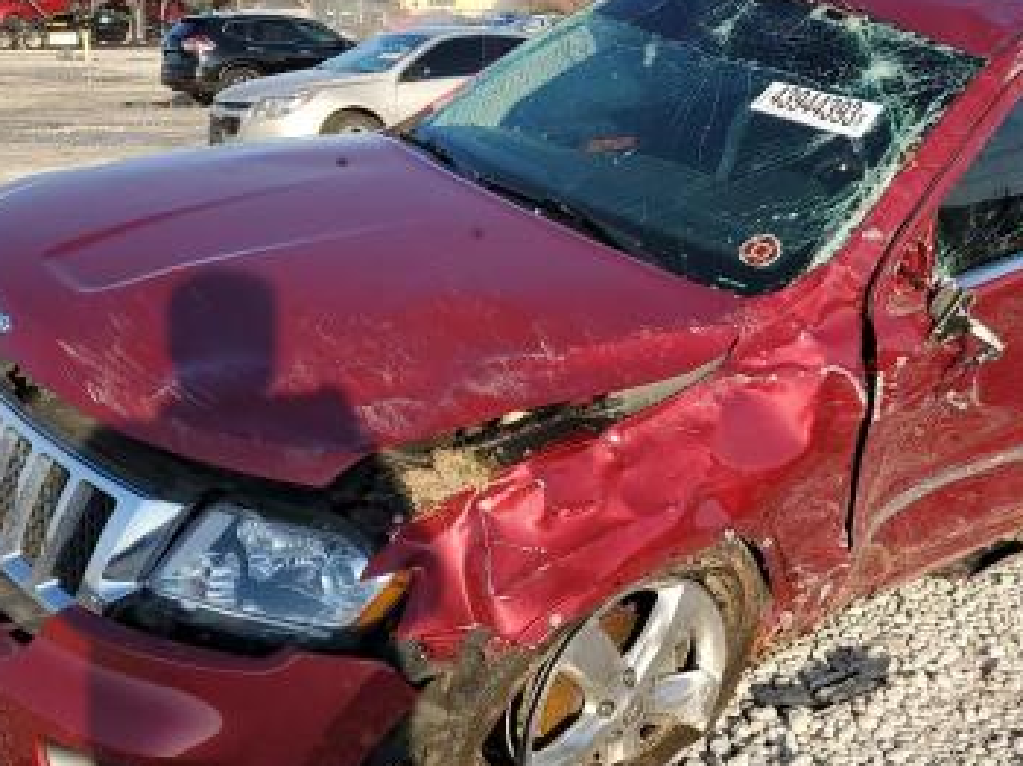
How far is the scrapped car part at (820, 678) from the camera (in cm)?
365.2
